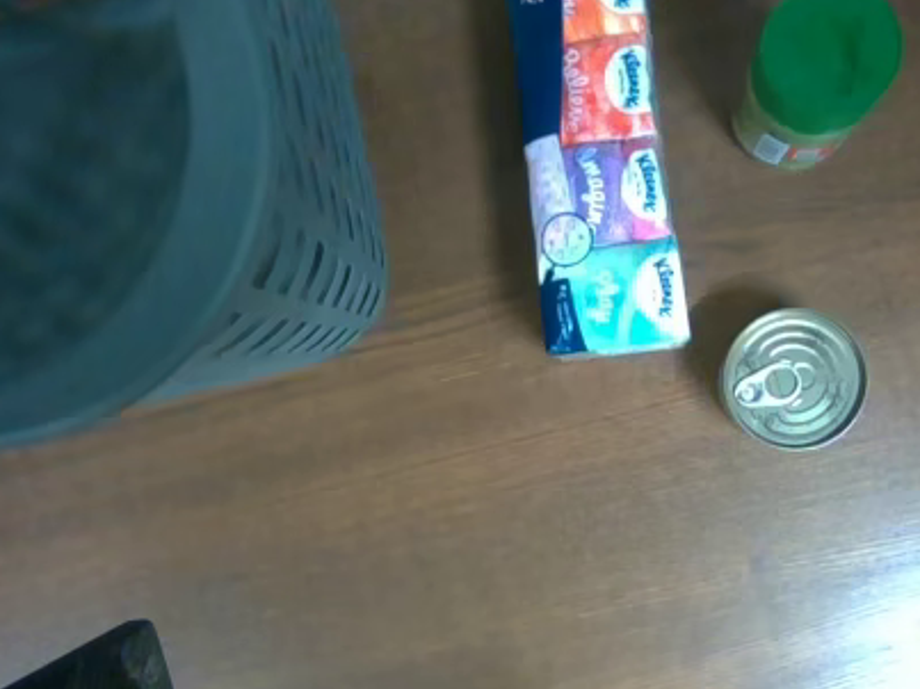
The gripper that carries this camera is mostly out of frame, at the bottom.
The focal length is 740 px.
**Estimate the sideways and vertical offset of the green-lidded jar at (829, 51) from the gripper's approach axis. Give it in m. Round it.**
0.13 m right, 0.07 m up

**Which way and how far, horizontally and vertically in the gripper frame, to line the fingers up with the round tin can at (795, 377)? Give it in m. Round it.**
0.13 m right, 0.09 m down

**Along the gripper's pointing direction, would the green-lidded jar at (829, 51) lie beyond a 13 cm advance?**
Yes

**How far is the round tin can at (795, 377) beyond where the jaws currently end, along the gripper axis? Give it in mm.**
About 292 mm

